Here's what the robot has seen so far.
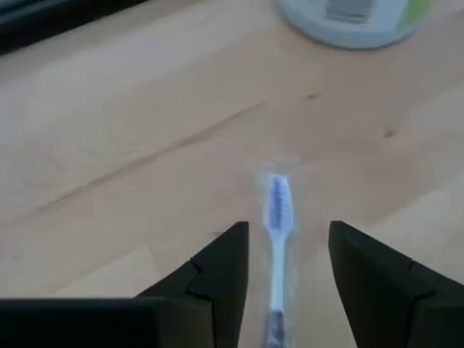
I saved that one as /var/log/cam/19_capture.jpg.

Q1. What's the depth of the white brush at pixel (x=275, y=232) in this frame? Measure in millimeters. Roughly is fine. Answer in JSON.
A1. {"value_mm": 157}

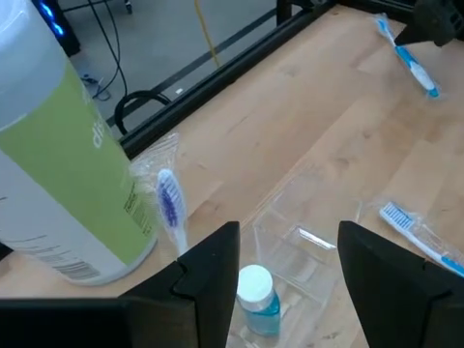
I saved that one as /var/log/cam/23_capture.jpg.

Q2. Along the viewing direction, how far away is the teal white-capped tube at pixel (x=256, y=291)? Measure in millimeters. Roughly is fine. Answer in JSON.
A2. {"value_mm": 183}

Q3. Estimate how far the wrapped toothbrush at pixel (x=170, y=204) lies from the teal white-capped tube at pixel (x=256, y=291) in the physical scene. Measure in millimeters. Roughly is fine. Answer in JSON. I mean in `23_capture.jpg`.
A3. {"value_mm": 74}

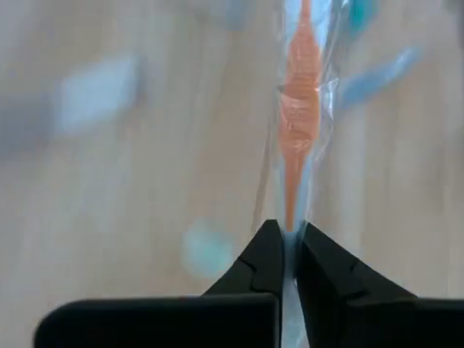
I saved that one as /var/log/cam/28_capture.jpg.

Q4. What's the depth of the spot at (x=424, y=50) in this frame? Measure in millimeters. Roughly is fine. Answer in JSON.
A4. {"value_mm": 342}

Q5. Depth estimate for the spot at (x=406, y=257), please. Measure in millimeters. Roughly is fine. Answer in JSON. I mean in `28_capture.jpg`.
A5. {"value_mm": 254}

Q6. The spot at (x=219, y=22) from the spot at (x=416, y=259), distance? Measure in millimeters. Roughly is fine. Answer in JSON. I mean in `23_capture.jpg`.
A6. {"value_mm": 2546}

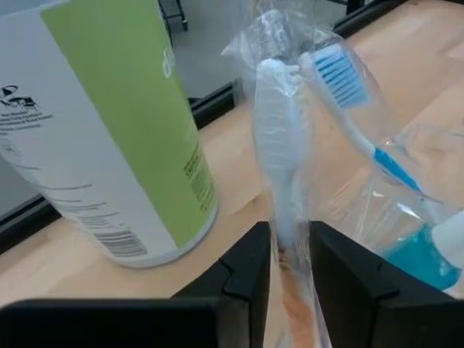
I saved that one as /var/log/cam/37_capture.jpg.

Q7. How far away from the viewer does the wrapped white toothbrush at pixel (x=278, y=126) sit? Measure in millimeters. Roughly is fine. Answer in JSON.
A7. {"value_mm": 104}

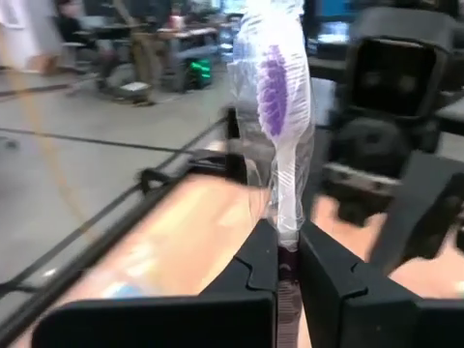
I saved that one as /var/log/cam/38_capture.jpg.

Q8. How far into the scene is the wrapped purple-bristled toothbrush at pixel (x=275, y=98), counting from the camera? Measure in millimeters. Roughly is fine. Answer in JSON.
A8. {"value_mm": 99}

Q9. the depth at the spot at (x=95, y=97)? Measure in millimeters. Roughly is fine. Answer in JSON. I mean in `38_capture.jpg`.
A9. {"value_mm": 4955}

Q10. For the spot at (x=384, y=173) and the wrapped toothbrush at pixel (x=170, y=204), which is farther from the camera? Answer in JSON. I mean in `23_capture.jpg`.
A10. {"value": "spot at (x=384, y=173)"}

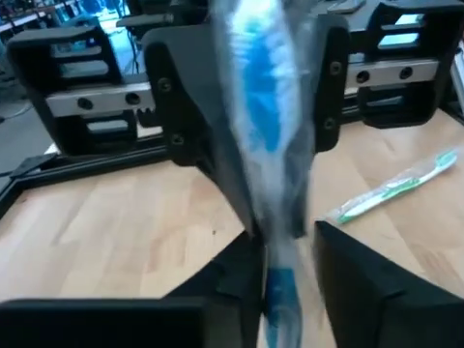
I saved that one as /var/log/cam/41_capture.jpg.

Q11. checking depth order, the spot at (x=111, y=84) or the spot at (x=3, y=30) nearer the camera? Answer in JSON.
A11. {"value": "spot at (x=111, y=84)"}

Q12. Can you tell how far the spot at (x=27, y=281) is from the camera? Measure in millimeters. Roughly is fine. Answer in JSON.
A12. {"value_mm": 381}

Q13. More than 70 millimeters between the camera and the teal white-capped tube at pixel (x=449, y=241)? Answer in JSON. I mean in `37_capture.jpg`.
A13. {"value": true}

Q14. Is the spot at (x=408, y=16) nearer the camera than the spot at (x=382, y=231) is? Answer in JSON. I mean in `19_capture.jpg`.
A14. {"value": false}

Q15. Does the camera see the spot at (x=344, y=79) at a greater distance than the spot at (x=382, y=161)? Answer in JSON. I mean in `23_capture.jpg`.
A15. {"value": true}

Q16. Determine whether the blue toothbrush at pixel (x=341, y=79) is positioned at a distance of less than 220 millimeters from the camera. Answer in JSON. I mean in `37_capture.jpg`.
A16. {"value": true}

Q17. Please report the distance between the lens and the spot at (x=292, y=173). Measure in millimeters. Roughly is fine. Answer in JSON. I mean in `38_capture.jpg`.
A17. {"value_mm": 99}

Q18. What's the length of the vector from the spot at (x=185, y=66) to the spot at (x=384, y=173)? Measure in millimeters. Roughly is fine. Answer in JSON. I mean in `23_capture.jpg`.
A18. {"value_mm": 1907}

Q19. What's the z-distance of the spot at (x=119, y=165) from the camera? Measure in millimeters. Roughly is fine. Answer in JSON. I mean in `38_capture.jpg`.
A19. {"value_mm": 2825}

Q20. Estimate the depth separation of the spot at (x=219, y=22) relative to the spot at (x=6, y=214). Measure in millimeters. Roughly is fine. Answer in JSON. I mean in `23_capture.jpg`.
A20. {"value_mm": 2148}

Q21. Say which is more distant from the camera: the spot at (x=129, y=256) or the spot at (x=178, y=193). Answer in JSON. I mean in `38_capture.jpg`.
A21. {"value": "spot at (x=178, y=193)"}

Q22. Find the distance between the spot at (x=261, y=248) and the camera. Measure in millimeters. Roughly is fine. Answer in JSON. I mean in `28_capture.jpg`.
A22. {"value_mm": 81}

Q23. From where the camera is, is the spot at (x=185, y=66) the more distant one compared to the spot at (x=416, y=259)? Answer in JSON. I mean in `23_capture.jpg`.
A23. {"value": true}

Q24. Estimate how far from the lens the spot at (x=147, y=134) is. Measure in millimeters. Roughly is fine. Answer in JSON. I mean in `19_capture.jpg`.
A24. {"value_mm": 183}

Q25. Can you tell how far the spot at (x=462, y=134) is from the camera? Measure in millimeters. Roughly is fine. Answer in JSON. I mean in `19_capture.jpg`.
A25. {"value_mm": 167}

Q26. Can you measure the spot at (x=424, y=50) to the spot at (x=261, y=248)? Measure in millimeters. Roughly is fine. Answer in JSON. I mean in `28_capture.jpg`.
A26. {"value_mm": 373}

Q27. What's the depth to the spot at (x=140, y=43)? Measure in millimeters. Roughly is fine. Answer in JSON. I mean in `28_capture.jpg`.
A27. {"value_mm": 251}

